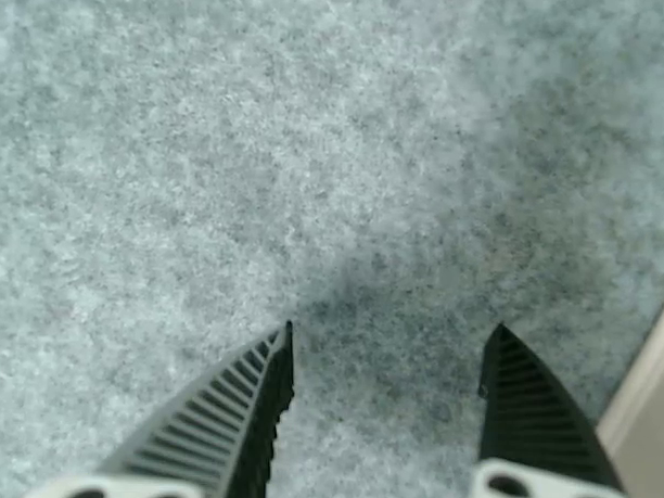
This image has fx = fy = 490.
Of the surface at (189, 63) and the surface at (283, 471), the one nearer the lens is the surface at (189, 63).
Between the surface at (102, 286) and the surface at (611, 194), the distance is 14.6 centimetres.
The camera sees the surface at (490, 83) at a depth of 12.9 centimetres.
From the viewpoint of this photo, the surface at (102, 286) is 14.4 centimetres away.
In this image, the depth of the surface at (330, 278) is roughly 14.3 centimetres.
The distance of the surface at (490, 83) from the surface at (189, 63) is about 7.9 centimetres.
